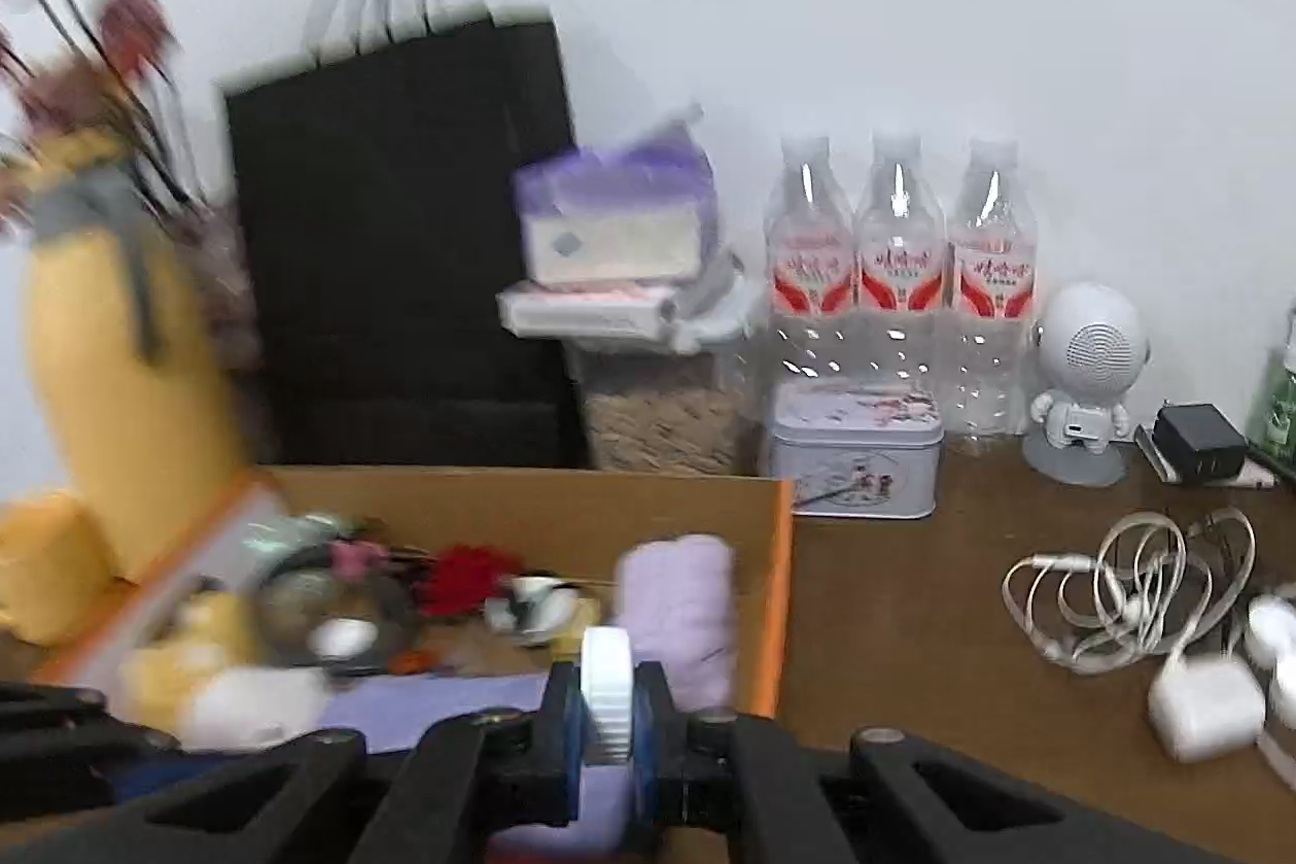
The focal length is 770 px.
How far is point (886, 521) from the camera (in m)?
0.45
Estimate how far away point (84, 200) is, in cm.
37.6
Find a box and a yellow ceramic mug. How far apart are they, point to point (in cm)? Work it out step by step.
Box: at (850, 451), depth ≈ 43.6 cm
Yellow ceramic mug: at (33, 577), depth ≈ 41.1 cm
Difference in the image plane ≈ 53.8 cm
Depth difference = 43.6 - 41.1 = 2.5 cm
Distance = √(difference in the image plane² + depth difference²) = √(53.8² + 2.5²) = 53.9 cm
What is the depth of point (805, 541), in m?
0.44
